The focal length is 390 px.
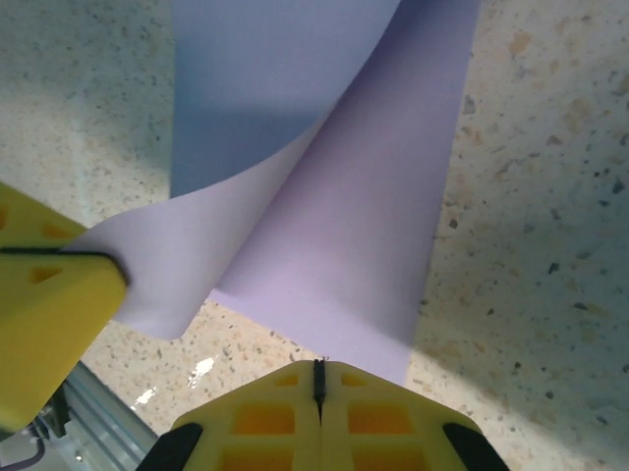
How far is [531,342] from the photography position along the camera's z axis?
0.08 metres

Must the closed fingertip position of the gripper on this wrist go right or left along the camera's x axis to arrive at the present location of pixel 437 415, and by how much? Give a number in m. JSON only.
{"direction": "right", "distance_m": 0.020}

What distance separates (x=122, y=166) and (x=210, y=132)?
6.7 cm

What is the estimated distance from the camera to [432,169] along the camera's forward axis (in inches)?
3.49

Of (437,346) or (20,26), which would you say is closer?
(437,346)

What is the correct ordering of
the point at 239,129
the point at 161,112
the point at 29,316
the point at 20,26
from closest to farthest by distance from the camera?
the point at 29,316
the point at 239,129
the point at 161,112
the point at 20,26

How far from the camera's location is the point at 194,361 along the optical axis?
0.18 meters

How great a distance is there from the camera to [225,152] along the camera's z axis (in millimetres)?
130

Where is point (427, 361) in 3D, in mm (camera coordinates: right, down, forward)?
(29, 32, 102)

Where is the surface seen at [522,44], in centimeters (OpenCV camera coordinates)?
(3.9, -3.7, 7.2)

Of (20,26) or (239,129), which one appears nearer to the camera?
(239,129)

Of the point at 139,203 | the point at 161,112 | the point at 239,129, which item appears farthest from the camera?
the point at 139,203

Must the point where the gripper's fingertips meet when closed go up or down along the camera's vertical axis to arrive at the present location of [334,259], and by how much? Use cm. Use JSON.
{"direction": "up", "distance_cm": 2.9}

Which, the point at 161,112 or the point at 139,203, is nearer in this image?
the point at 161,112

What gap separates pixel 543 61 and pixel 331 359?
0.10 m

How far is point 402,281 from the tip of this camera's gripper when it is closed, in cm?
3.3

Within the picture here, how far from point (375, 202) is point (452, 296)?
0.03 m

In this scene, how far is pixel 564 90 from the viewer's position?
7.0 cm

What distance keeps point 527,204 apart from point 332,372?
5.4 cm

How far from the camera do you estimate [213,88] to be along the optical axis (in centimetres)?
12.6

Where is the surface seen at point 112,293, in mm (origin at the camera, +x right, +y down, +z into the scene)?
(-50, 13, 94)

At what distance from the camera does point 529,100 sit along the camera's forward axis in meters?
0.07

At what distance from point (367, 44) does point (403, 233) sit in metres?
0.05

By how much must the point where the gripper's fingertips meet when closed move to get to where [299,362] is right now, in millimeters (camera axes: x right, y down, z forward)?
(-5, -6, -5)

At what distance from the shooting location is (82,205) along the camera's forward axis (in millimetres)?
213

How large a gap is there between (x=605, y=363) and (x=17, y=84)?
306mm

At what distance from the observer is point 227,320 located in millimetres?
153
